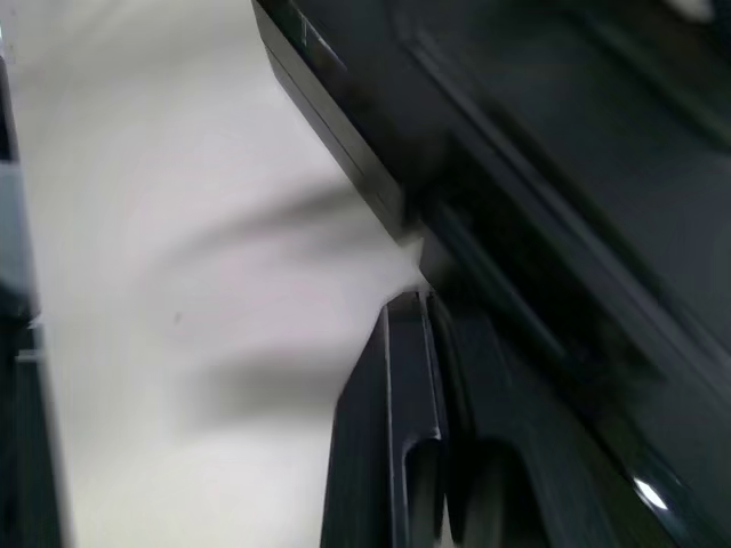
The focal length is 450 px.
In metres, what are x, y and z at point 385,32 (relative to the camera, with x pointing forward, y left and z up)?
(0.095, -0.005, 0.051)

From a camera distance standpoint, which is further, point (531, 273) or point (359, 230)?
point (359, 230)

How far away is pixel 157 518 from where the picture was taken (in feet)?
0.325

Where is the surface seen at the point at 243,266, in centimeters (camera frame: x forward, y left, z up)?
(11.7, 3.0, 0.2)

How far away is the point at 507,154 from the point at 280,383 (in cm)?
7.1

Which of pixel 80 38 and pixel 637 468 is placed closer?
pixel 637 468

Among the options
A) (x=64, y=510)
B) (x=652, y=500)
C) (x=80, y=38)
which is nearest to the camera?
(x=652, y=500)

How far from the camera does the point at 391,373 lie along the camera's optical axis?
65 mm

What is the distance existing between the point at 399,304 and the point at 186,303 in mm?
62

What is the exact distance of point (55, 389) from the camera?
0.365 ft

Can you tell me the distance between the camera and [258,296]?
11.4 centimetres

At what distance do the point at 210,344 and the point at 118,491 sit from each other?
0.038 meters

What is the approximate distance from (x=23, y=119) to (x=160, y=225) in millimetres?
65

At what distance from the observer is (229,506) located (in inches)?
3.90

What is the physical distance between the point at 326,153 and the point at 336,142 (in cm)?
1.0

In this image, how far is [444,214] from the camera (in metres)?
0.082

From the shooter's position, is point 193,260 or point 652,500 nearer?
point 652,500

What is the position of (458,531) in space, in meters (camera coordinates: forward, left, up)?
(0.064, -0.014, -0.037)

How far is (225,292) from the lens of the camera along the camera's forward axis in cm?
11.5

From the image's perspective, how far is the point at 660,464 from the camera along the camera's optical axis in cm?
6.7

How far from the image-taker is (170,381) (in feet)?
0.359

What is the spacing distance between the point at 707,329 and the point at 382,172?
0.199 ft

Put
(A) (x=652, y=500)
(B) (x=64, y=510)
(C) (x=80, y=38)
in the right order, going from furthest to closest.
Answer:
(C) (x=80, y=38) > (B) (x=64, y=510) > (A) (x=652, y=500)
